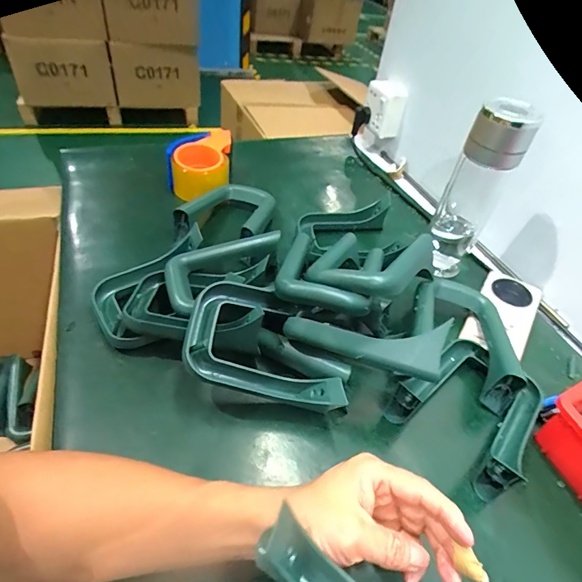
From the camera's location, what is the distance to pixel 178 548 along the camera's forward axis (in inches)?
10.79

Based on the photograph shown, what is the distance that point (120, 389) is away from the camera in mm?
413

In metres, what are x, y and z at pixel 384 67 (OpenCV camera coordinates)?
(0.196, -0.469, 0.818)

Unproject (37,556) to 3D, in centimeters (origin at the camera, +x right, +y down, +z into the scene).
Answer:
(-17.1, 17.8, 26.2)

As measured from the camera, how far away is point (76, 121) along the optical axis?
2.038m

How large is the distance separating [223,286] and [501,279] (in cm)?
40.5

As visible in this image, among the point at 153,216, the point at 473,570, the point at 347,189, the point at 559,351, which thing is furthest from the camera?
the point at 347,189

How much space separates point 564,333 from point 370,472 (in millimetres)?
409

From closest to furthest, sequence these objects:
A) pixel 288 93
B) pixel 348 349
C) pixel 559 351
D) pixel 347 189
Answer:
pixel 348 349 < pixel 559 351 < pixel 347 189 < pixel 288 93

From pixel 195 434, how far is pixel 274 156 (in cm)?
63.7

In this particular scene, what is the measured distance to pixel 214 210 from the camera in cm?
63.6

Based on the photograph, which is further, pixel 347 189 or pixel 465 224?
pixel 347 189

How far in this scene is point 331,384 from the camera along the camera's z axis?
381 millimetres

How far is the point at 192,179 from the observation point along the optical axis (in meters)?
0.659

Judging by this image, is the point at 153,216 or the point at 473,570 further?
the point at 153,216

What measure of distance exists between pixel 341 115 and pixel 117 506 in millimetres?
1085

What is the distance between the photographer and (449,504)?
0.258 m

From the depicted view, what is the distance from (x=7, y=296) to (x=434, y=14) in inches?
36.00

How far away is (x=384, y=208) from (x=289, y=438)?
406 millimetres

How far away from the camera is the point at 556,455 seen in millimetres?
390

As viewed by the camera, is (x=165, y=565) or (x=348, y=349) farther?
(x=348, y=349)

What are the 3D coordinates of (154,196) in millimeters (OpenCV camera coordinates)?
(-260, -180, 741)

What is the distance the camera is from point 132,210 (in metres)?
0.710
